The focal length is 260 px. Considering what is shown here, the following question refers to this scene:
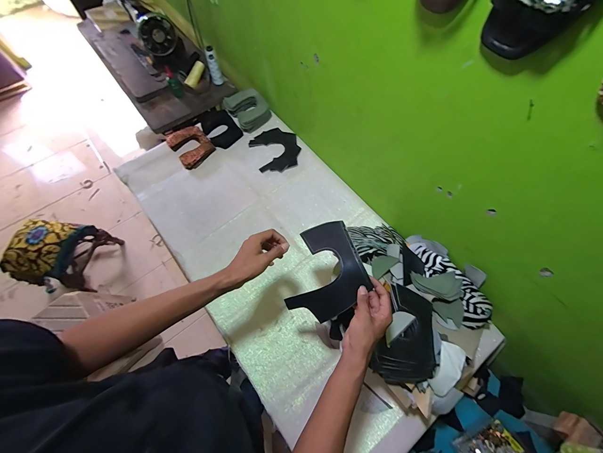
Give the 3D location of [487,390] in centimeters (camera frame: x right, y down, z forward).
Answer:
(54.1, 47.7, 76.4)

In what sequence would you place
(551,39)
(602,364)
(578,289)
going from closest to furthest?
(551,39) < (578,289) < (602,364)

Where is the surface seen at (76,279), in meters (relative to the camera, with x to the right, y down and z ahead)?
(-1.115, 0.263, 1.300)

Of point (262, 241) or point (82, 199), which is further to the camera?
point (82, 199)

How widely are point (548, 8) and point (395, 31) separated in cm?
24.7

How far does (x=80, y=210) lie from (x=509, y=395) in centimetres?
227.4

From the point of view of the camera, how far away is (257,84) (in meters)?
1.08

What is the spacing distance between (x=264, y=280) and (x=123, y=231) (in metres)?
1.31

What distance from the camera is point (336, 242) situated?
1.758ft

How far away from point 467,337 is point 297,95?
84.8 cm

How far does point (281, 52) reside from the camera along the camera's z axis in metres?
0.81

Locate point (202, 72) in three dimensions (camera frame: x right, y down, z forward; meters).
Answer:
(-0.413, -0.638, 1.091)

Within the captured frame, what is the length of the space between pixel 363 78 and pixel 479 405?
3.091 ft

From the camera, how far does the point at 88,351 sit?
360 millimetres

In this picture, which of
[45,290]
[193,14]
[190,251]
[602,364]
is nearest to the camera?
[602,364]

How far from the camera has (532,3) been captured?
284mm

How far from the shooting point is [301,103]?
872 millimetres

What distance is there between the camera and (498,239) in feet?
1.82

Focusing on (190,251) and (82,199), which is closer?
(190,251)

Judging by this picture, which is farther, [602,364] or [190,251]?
[190,251]

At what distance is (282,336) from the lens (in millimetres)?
722

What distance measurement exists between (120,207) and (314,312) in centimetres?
168.5

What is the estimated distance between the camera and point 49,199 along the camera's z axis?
1689mm
